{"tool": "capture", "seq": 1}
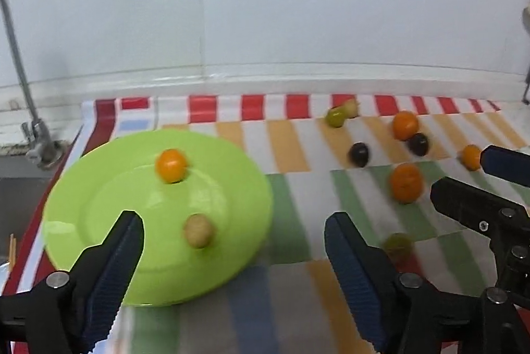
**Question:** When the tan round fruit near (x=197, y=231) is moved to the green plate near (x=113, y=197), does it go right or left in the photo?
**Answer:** left

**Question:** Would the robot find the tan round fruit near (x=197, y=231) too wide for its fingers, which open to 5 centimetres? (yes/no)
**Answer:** no

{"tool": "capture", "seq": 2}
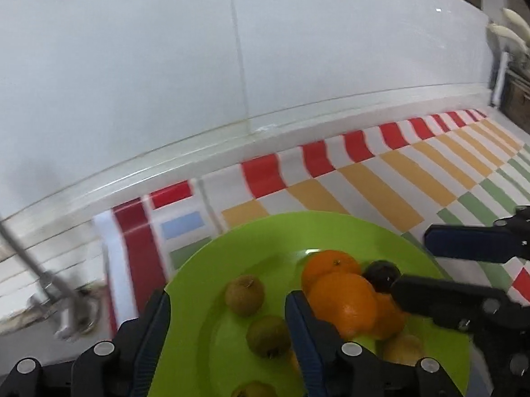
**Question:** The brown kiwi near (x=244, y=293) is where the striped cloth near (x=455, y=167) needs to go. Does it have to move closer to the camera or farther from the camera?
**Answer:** closer

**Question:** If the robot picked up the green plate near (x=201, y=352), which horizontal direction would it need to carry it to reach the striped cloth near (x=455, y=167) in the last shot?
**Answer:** right

